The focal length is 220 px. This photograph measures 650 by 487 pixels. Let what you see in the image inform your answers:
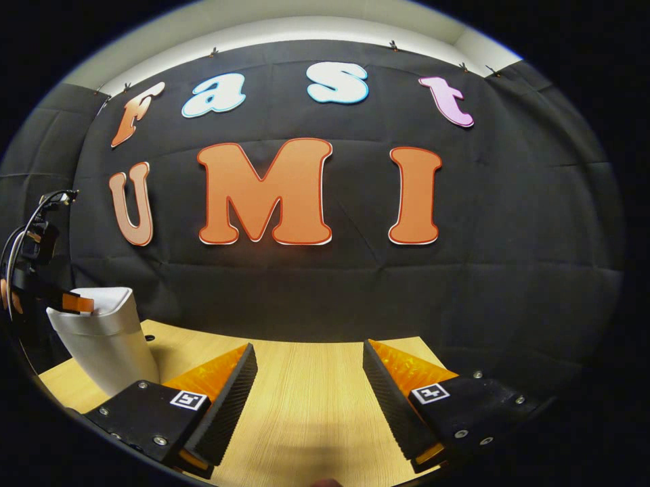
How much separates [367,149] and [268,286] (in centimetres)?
48.1

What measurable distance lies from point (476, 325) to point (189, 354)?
95.4 centimetres

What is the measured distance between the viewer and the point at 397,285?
56.1 cm

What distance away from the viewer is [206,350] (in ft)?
1.62

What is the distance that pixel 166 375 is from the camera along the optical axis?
1.095 ft

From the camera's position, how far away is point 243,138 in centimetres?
48.0

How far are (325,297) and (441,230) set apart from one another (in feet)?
1.25

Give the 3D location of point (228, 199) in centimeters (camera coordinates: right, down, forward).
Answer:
(-24.0, -12.7, 49.7)

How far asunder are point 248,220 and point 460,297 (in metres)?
0.68

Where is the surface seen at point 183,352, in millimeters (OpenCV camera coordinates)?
(-404, 366, 458)

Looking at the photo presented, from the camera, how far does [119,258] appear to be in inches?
20.19

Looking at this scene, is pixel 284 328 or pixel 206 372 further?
pixel 284 328

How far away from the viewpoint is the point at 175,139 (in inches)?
18.45

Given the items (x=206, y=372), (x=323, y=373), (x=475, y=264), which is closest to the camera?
(x=206, y=372)

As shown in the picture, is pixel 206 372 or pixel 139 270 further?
pixel 139 270

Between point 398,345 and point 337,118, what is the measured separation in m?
0.76

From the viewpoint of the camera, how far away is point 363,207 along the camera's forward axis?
0.52m

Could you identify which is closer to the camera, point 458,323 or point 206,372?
point 206,372

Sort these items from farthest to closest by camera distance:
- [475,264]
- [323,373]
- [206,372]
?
[475,264] → [323,373] → [206,372]

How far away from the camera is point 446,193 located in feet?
1.73

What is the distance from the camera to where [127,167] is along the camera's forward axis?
0.46m

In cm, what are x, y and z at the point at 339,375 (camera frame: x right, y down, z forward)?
(4.6, 37.1, 44.6)

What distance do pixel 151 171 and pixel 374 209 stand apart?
676mm
